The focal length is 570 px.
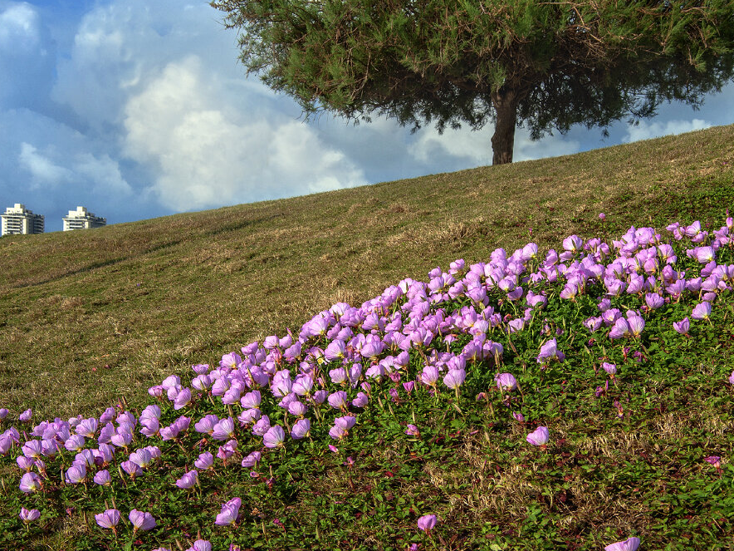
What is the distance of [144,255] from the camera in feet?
47.3

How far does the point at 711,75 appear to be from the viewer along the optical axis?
22866mm

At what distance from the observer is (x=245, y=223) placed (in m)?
16.7

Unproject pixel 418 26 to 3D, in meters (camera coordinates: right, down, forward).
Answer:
(1.62, -7.99, 18.52)

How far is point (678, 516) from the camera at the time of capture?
273cm

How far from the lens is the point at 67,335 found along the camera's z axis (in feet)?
27.2

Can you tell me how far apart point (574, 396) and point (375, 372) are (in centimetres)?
129

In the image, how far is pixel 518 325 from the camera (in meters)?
4.33

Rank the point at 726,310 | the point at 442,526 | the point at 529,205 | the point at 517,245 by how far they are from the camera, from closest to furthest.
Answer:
the point at 442,526 < the point at 726,310 < the point at 517,245 < the point at 529,205

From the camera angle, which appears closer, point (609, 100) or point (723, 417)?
point (723, 417)

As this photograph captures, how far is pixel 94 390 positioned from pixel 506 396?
406 cm

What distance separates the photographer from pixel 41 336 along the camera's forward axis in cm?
854

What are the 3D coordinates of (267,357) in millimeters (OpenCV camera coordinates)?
(-814, 673, 4652)

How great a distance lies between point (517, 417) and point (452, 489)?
69 centimetres

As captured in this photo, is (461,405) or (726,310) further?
(726,310)

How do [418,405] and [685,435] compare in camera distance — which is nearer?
[685,435]

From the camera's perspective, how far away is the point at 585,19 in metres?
17.8

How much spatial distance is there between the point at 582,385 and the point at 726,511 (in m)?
1.24

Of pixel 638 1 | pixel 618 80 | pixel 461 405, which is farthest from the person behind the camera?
pixel 618 80

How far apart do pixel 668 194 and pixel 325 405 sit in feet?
21.1

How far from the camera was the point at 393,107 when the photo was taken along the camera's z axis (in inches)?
984

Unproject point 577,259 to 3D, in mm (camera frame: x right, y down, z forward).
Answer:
(2093, -156, 5850)

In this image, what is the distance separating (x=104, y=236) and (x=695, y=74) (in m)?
22.7
